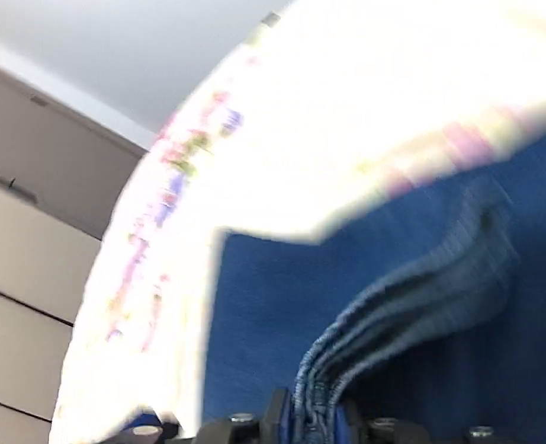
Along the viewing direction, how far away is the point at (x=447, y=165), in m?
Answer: roughly 0.295 m
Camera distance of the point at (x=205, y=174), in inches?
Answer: roughly 26.6 in
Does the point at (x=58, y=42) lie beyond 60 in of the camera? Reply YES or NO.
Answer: YES
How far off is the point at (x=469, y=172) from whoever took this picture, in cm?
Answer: roughly 27.1 cm
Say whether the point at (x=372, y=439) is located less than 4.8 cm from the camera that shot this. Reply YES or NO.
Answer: NO
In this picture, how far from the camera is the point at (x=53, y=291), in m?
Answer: roughly 1.726 m
